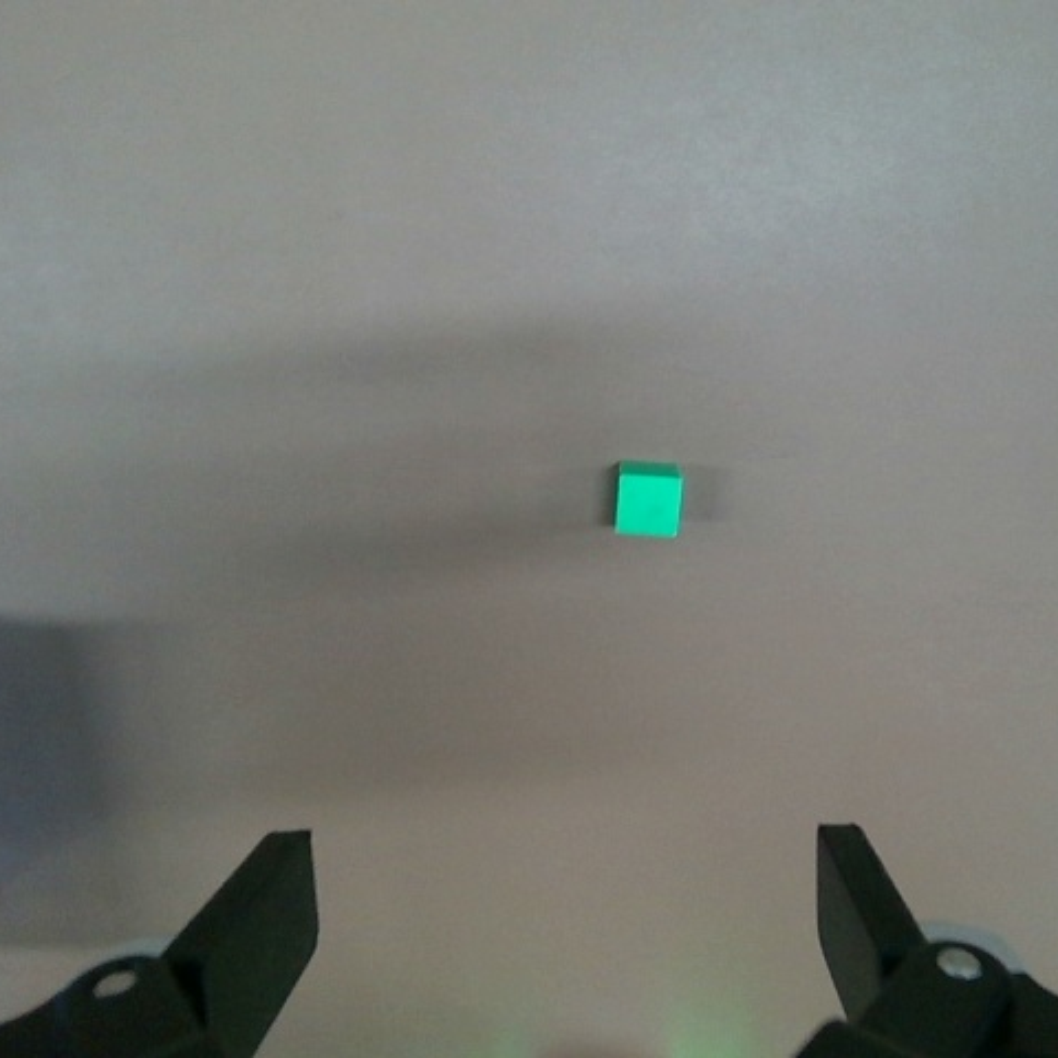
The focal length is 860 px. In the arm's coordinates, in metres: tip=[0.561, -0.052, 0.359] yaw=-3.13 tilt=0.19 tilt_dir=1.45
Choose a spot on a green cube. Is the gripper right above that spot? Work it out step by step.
Green cube: pixel (651, 486)
Spot straight below the gripper: (615, 449)
Error right in the image ~ 0.021 m
Error up in the image ~ -0.014 m
Image right, in the arm's axes = (cos(yaw), sin(yaw)) = (cos(-3.13), sin(-3.13)) = (-1.000, -0.012)
Image up, in the arm's axes = (-sin(yaw), cos(yaw)) = (0.012, -1.000)
Move = error right * image right + error up * image up = 0.021 * (-1.000, -0.012) + (-0.014) * (0.012, -1.000) = (-0.021, 0.014) m
Target = tip + move = (0.561, -0.052) + (-0.021, 0.014) = (0.540, -0.038) m
Distance to move = sqrt((-0.021)**2 + 0.014**2) = 0.025 m
Lined up (within 0.02 m)? 0.025 >= 0.02, so no
